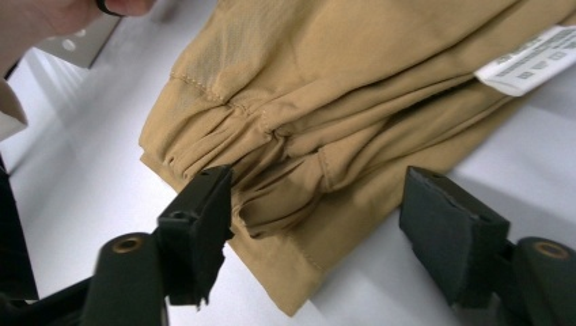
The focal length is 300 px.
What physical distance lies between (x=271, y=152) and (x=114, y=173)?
15.3 cm

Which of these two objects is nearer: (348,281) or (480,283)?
(480,283)

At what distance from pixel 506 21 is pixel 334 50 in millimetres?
54

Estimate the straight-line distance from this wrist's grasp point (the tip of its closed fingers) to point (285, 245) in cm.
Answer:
2.7

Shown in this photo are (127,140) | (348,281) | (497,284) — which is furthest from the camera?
(127,140)

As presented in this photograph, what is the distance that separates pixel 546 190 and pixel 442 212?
0.04 m

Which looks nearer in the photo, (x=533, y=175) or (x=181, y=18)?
(x=533, y=175)

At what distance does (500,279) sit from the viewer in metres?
0.06

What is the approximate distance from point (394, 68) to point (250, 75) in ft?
0.20

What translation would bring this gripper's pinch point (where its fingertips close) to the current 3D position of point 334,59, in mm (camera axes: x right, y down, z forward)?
(9, -46, 1)

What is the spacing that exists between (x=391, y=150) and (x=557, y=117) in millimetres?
51

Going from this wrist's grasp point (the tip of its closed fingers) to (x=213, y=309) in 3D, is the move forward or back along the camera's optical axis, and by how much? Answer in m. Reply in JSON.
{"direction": "forward", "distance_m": 0.023}

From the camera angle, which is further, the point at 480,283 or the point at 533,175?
the point at 533,175

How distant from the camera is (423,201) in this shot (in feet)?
0.25

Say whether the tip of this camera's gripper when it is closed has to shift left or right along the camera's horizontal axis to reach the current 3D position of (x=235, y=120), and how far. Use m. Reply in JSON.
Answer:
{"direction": "left", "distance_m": 0.030}

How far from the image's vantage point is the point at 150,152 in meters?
0.14

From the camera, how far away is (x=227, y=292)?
0.442 feet

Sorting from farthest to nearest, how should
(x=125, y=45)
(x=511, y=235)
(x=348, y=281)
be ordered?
(x=125, y=45)
(x=348, y=281)
(x=511, y=235)

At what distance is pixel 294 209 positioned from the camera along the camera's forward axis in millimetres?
104

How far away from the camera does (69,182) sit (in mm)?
236

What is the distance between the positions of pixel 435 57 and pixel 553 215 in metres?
0.06

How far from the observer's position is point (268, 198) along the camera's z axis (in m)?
0.11

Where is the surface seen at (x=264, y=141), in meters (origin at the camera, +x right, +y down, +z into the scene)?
(-0.008, -0.007, 0.104)

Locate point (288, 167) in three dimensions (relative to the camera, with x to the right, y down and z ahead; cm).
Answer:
(0.0, 0.2, 10.9)

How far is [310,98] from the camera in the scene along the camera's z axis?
3.98 inches

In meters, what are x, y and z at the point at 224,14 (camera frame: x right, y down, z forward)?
(-0.030, -0.071, 0.141)

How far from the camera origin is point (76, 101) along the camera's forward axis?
0.889 feet
